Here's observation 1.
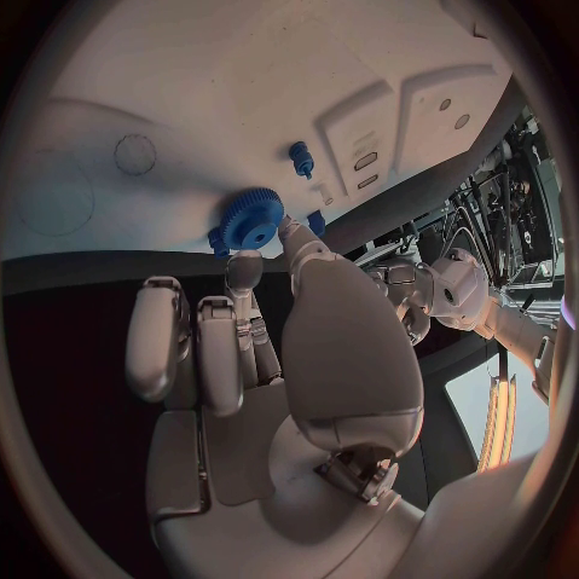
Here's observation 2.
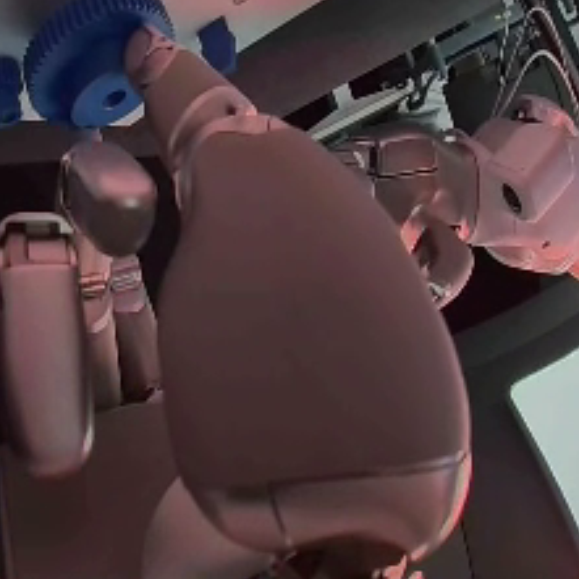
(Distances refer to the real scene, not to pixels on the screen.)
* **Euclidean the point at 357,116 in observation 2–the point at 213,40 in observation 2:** 57.6 inches
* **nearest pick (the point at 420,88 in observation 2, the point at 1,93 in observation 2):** the point at 1,93 in observation 2
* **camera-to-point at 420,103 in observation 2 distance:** 56.2 inches
